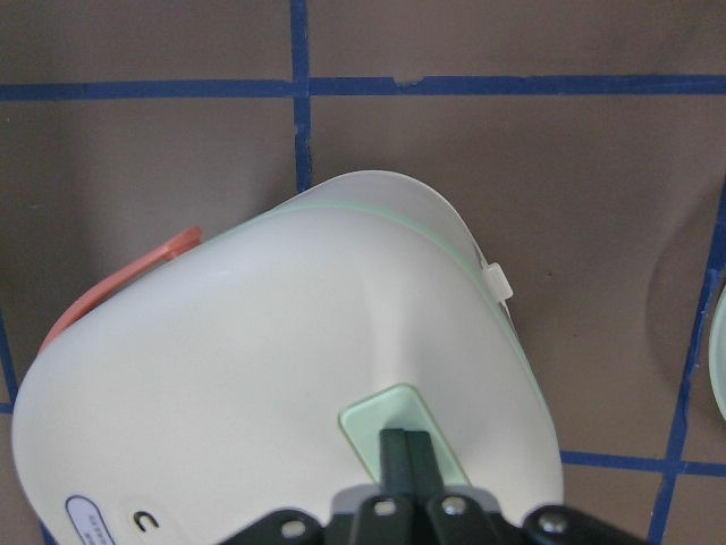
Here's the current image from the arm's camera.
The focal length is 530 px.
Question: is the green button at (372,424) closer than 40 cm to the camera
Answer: yes

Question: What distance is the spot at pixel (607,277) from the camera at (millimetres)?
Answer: 316 mm

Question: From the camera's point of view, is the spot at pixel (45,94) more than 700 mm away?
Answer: no

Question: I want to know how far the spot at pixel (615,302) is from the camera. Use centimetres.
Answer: 32.0 cm

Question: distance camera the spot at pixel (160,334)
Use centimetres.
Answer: 16.0 cm

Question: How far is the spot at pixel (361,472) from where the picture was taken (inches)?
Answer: 6.3 in

